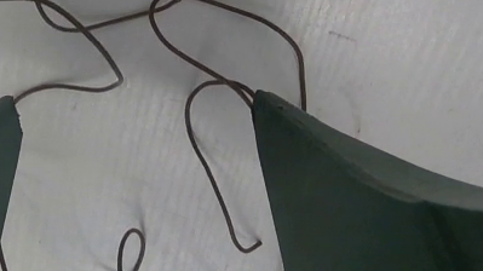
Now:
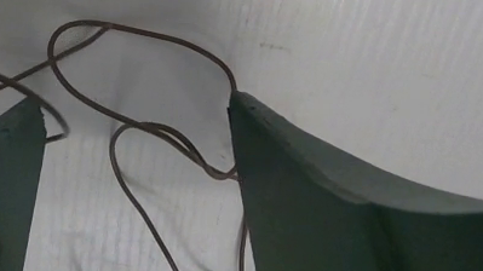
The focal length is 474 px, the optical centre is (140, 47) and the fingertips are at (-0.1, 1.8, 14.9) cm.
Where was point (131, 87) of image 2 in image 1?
[213, 52]
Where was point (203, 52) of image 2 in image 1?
[280, 31]
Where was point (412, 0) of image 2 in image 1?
[476, 9]
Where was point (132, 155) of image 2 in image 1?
[204, 115]
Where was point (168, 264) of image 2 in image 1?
[225, 220]
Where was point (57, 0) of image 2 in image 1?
out of view
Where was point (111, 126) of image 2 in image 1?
[191, 84]
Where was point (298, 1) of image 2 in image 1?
out of view
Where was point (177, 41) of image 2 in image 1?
[257, 19]
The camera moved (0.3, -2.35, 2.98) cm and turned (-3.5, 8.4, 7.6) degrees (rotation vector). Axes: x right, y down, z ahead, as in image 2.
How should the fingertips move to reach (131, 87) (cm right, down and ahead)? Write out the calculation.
In image 1: (213, 52)
Lens distortion: small
Corrected for the turn = (213, 52) rotated by (3.5, -8.4, -7.6) degrees = (141, 18)
Shift in y = 18 − 87 = -69 px
Pixels from centre = 18 − 47 = -29 px
Depth = (focal length × move down − pixels from centre × move ahead) ÷ shift = (474 × (-2.35) − (-29) × 2.98) ÷ (-69) = (-1113.9 − (-86.42)) ÷ (-69) = -1027.48 ÷ (-69) = 14.9 cm
Right of the camera = (x − centre x) × depth ÷ focal length = (131 − 140) × 14.9 ÷ 474 = -0.3 cm
Down from the camera = (y − centre y) × depth ÷ focal length = (87 − 47) × 14.9 ÷ 474 = 1.3 cm
Offset = (right, down, depth) − fingertips = (-0.3, 1.3, 14.9) − (-0.1, 1.8, 14.9) = (-0.2, -0.5, 0.0) cm
Would the fingertips close on that exact spot? yes
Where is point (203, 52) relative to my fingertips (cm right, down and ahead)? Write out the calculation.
In image 1: (280, 31)
Lens distortion: small
Corrected for the turn = (280, 31) rotated by (3.5, -8.4, -7.6) degrees = (203, -11)
Shift in y = -11 − 52 = -63 px
Pixels from centre = -11 − 47 = -58 px
Depth = (focal length × move down − pixels from centre × move ahead) ÷ shift = (474 × (-2.35) − (-58) × 2.98) ÷ (-63) = (-1113.9 − (-172.84)) ÷ (-63) = -941.06 ÷ (-63) = 14.9 cm
Right of the camera = (x − centre x) × depth ÷ focal length = (203 − 140) × 14.9 ÷ 474 = 2.0 cm
Down from the camera = (y − centre y) × depth ÷ focal length = (52 − 47) × 14.9 ÷ 474 = 0.2 cm
Offset = (right, down, depth) − fingertips = (2.0, 0.2, 14.9) − (-0.1, 1.8, 14.9) = (2.1, -1.6, 0.0) cm
Would the fingertips close on that exact spot? maybe
